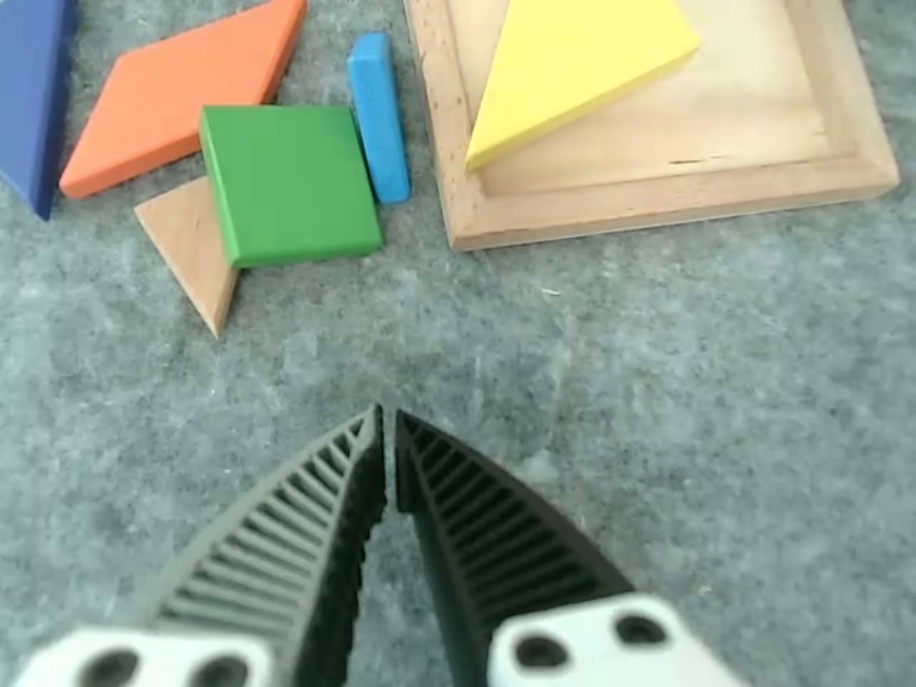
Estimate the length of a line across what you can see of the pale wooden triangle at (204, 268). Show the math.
Physical size ≈ 3.3 cm
Opposite edges: (169, 190), (225, 315)
Size in pixels = √((225 - 169)² + (315 - 190)²) = 137 px
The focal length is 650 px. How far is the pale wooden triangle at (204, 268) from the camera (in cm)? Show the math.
Depth = focal length × physical size / size in pixels = 650 × 3.3 / 137 = 15.7 cm
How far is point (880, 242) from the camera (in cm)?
17.4
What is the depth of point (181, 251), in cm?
15.3
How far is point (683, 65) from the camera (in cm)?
17.5
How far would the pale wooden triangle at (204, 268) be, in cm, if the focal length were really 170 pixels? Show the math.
Depth = focal length × physical size / size in pixels = 170 × 3.3 / 137 = 4.1 cm
